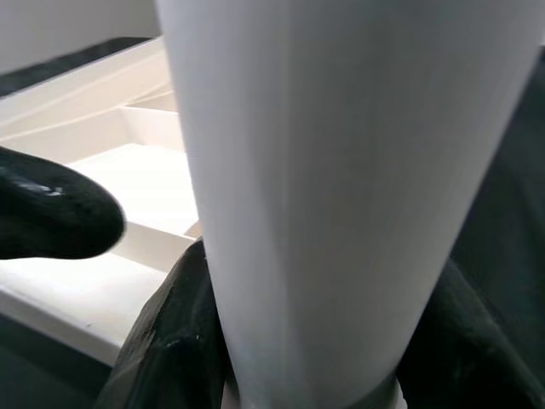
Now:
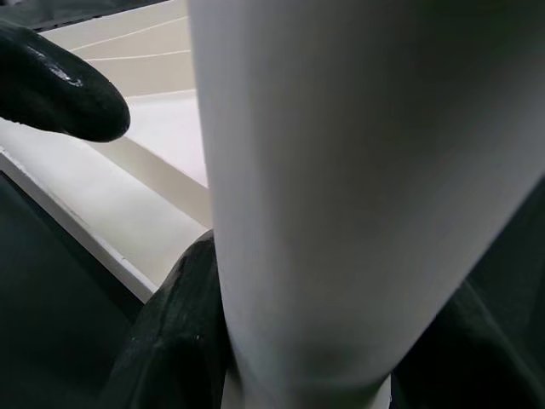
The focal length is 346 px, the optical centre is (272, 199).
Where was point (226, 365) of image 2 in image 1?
on the gripper
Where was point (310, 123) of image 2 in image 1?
[413, 152]
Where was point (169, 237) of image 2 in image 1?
hidden
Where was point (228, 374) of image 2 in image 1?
on the gripper
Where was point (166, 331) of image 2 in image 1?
on the gripper
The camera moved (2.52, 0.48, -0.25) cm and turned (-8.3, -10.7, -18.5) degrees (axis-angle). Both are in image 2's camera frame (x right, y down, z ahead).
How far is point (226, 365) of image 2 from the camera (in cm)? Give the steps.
Match in image 1: it moves with the camera, so can't triangulate
Depth by eye ≈ 6.5 cm
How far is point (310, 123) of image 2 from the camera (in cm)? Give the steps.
Match in image 1: (413, 152)
Lens distortion: small
With the camera's turn undone = (413, 152) rotated by (8.3, 10.7, 18.5) degrees = (517, 158)
Disparity in x = 517 - 310 = 207 px
Pixels from centre = 517 - 272 = 245 px
Depth = (focal length * move right - pixels from centre * move ahead) / disparity = (346 * 2.52 - 245 * (-0.25)) / 207 = (871.92 - (-61.25)) / 207 = 933.17 / 207 = 4.5 cm
